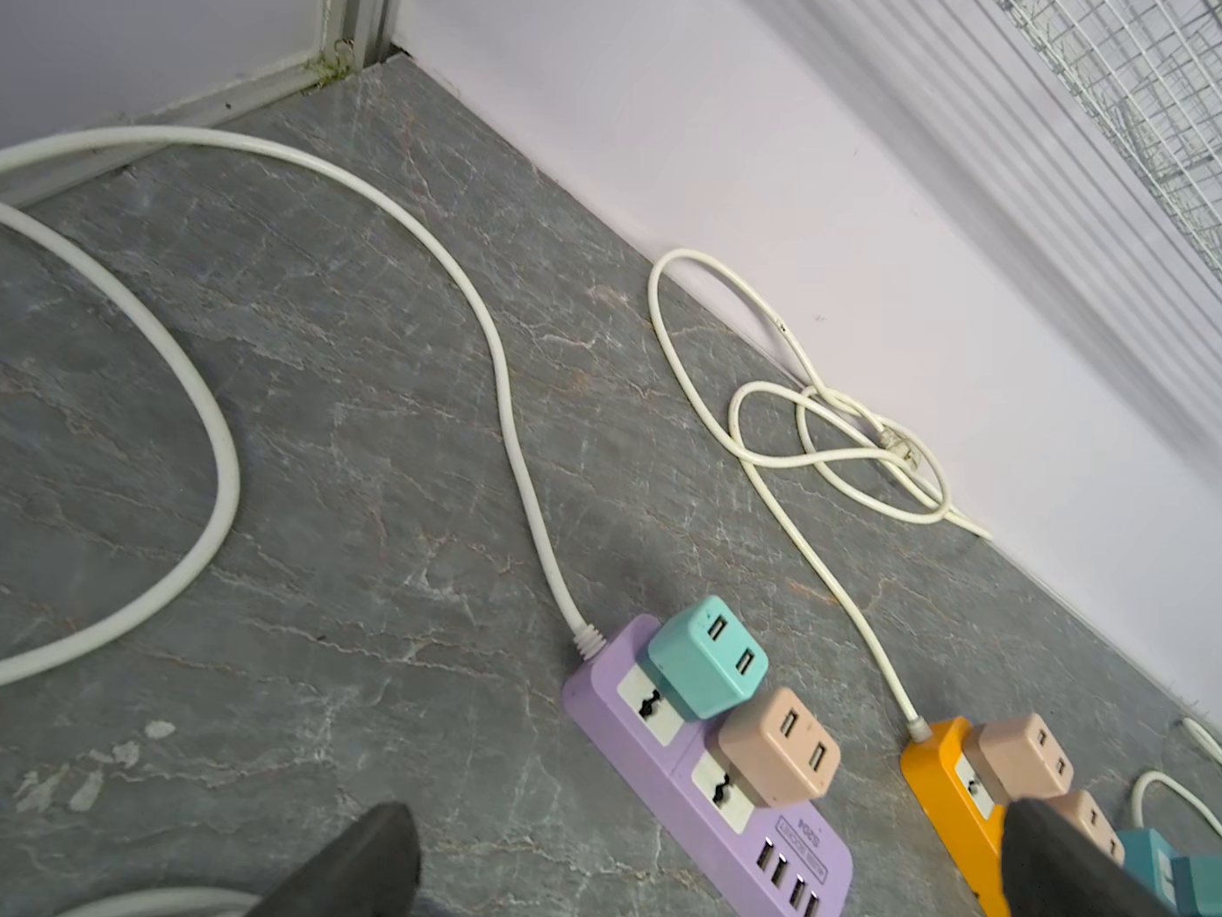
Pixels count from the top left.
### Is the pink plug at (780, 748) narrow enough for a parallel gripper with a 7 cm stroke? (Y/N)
Y.

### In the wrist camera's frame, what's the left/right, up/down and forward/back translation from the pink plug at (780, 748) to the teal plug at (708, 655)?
Left: 3.0 cm, up: 3.5 cm and forward: 0.1 cm.

